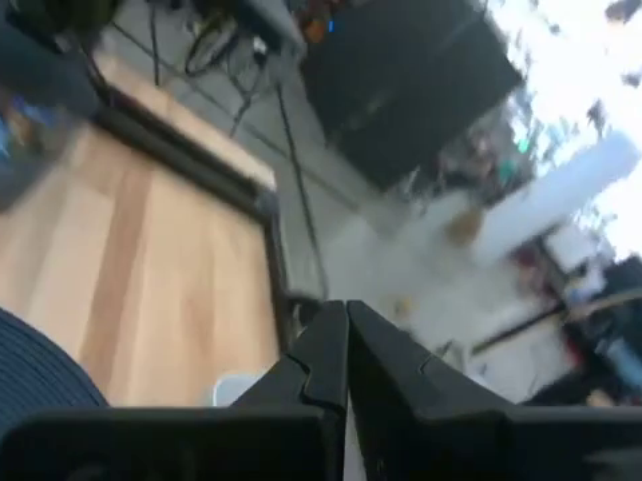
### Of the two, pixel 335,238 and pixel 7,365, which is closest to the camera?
Pixel 7,365

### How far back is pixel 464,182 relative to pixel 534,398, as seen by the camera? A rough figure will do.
About 7 feet

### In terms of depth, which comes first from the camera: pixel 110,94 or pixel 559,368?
Pixel 110,94

